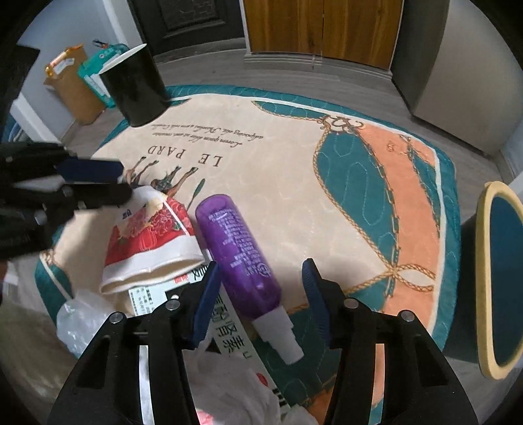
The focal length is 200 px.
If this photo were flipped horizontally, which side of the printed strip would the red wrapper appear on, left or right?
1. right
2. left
1
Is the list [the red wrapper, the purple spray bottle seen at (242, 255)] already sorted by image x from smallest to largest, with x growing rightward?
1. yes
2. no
1
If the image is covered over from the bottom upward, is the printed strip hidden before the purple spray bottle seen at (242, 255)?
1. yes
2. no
1
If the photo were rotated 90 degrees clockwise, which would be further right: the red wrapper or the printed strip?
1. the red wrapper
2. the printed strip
1
